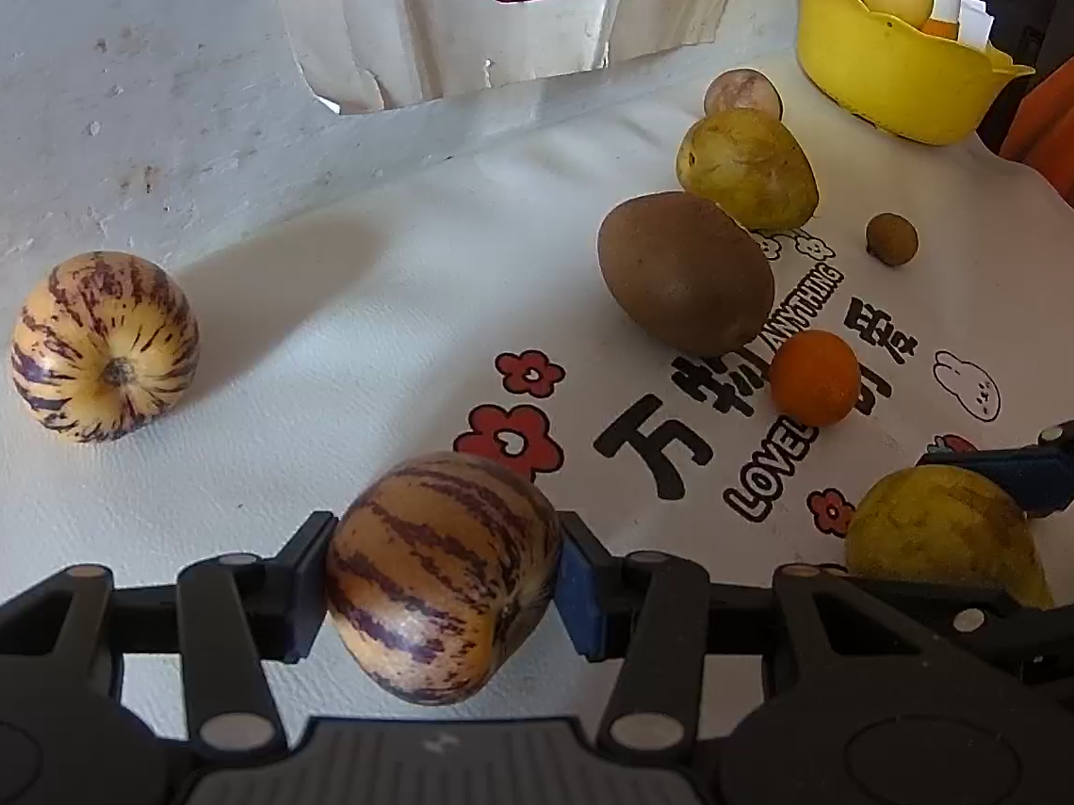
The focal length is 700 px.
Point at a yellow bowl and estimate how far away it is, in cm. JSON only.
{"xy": [924, 87], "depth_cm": 38.4}
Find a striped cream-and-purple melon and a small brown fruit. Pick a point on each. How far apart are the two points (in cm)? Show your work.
Striped cream-and-purple melon: pixel (443, 559), depth ≈ 11.6 cm
Small brown fruit: pixel (887, 235), depth ≈ 29.8 cm
Difference across the image ≈ 24.5 cm
Depth difference = 29.8 - 11.6 = 18.2 cm
Straight-line distance = √(difference across the image² + depth difference²) = √(24.5² + 18.2²) = 30.5 cm
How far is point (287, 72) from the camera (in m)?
0.234
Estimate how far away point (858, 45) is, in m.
0.402
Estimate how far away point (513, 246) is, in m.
0.273
